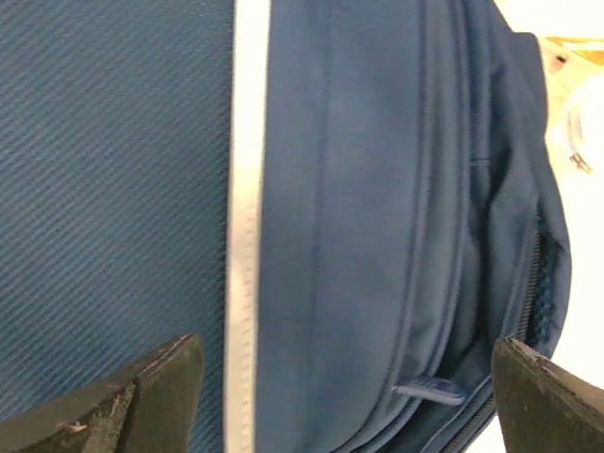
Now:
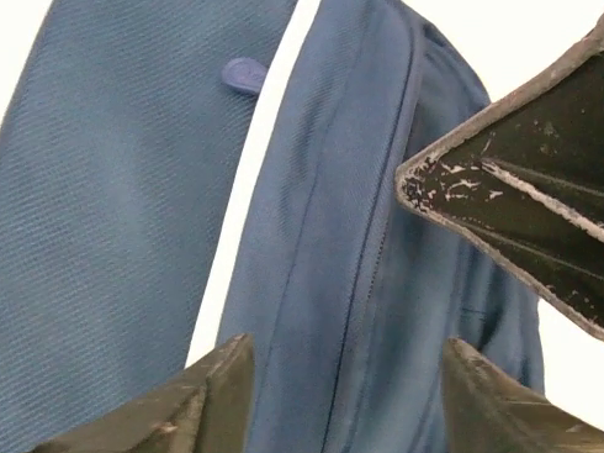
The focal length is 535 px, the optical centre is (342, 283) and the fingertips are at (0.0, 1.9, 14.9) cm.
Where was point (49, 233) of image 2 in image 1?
[0, 150]
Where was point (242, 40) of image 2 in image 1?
out of view
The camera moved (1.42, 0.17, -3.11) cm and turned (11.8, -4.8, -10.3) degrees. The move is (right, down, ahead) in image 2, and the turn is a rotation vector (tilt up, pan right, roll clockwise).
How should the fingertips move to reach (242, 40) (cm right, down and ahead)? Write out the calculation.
In image 1: out of view, so can't triangulate
Depth by eye ≈ 21.5 cm
Right of the camera ≈ -4.1 cm
Down from the camera ≈ -9.9 cm
Offset = (right, down, depth) - fingertips = (-4.1, -9.9, 21.5) - (0.0, 1.9, 14.9) = (-4.1, -11.8, 6.6) cm
If I closed now, would that point be between the fingertips? no
